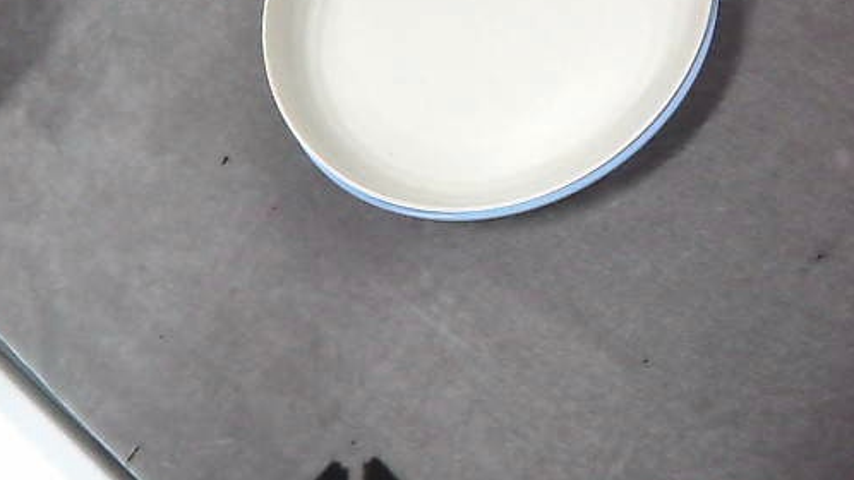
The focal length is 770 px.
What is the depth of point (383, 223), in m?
0.369
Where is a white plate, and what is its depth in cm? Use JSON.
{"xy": [477, 50], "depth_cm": 36.8}
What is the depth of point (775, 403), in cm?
29.2
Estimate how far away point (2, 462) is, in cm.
40.0
